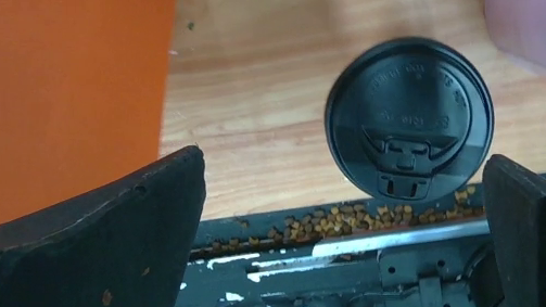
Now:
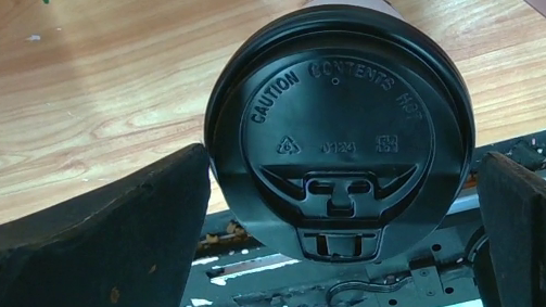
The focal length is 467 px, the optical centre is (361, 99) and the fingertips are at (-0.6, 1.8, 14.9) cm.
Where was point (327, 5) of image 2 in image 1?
[413, 36]
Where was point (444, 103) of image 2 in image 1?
[480, 100]
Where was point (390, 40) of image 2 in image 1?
[451, 59]
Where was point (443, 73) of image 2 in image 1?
[480, 83]
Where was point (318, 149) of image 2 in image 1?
[400, 120]
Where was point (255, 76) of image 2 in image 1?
[373, 65]
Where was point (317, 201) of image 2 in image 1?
[392, 156]
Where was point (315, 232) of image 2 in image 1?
[388, 176]
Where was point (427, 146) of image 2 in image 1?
[466, 127]
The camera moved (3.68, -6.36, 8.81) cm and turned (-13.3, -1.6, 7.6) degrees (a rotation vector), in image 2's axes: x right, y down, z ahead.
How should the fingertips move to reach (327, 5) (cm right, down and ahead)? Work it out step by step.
Match in image 1: (413, 36)
Lens distortion: small
With the camera's turn undone = (413, 36) rotated by (13.3, 1.6, -7.6) degrees = (413, -88)
Parallax in y = -88 - 5 = -93 px
Pixels from centre = -88 - 99 = -187 px
Depth = (focal length * move down - pixels from centre * move ahead) / parallax = (467 * (-6.36) - (-187) * 8.81) / (-93) = (-2970.12 - (-1647.47)) / (-93) = -1322.65 / (-93) = 14.2 cm
Right of the camera = (x - centre x) * depth / focal length = (327 - 361) * 14.2 / 467 = -1.0 cm
Down from the camera = (y - centre y) * depth / focal length = (5 - 99) * 14.2 / 467 = -2.9 cm
Offset = (right, down, depth) - fingertips = (-1.0, -2.9, 14.2) - (-0.6, 1.8, 14.9) = (-0.4, -4.7, -0.7) cm
Between the fingers? no
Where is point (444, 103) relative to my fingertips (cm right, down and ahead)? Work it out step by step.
Match in image 1: (480, 100)
Lens distortion: small
With the camera's turn undone = (480, 100) rotated by (13.3, 1.6, -7.6) degrees = (490, -28)
Parallax in y = -28 - 103 = -131 px
Pixels from centre = -28 - 99 = -127 px
Depth = (focal length * move down - pixels from centre * move ahead) / parallax = (467 * (-6.36) - (-127) * 8.81) / (-131) = (-2970.12 - (-1118.87)) / (-131) = -1851.25 / (-131) = 14.1 cm
Right of the camera = (x - centre x) * depth / focal length = (444 - 361) * 14.1 / 467 = 2.5 cm
Down from the camera = (y - centre y) * depth / focal length = (103 - 99) * 14.1 / 467 = 0.1 cm
Offset = (right, down, depth) - fingertips = (2.5, 0.1, 14.1) - (-0.6, 1.8, 14.9) = (3.1, -1.7, -0.8) cm
Between the fingers? maybe
